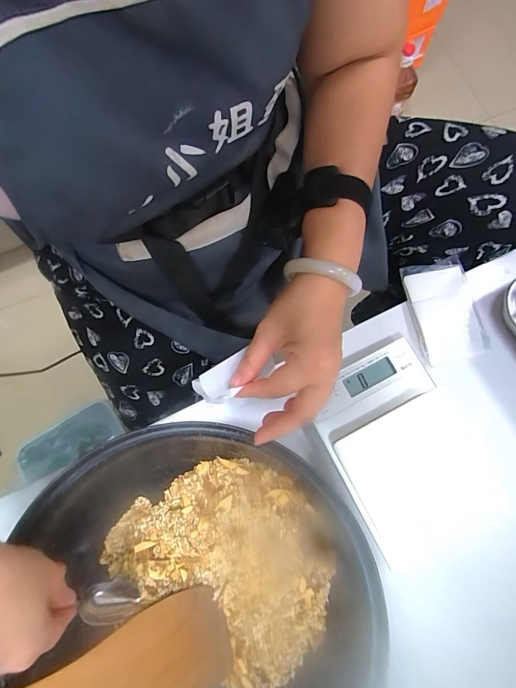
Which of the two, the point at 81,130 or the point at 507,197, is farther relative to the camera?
the point at 507,197

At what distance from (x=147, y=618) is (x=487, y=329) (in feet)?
1.61

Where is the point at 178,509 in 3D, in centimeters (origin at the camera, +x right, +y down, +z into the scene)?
(-8.6, 18.1, 38.3)

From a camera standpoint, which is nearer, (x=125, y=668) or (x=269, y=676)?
(x=125, y=668)

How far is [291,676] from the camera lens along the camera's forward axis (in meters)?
0.34

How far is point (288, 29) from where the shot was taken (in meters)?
0.22

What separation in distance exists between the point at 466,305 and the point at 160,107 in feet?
1.33

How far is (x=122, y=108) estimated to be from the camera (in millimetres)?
196

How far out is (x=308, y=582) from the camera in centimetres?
33.8

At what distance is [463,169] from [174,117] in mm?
346

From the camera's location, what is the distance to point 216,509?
0.37 metres

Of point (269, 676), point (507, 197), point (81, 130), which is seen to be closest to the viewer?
point (81, 130)

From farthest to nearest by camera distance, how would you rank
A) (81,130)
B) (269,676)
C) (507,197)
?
(507,197)
(269,676)
(81,130)

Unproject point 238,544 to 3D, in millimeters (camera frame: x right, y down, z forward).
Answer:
(-20, 204, 357)

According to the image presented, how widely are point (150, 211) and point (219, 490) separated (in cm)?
27.8

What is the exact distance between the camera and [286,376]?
26.1 centimetres

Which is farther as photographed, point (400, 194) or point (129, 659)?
point (400, 194)

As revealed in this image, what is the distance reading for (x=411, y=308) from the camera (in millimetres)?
441

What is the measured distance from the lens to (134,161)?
22.3 centimetres

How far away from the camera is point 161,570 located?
36.3 centimetres

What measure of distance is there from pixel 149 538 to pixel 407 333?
0.38 meters

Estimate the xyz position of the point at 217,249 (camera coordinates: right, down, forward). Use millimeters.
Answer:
(-42, -97, 364)

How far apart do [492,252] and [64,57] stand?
19.22 inches
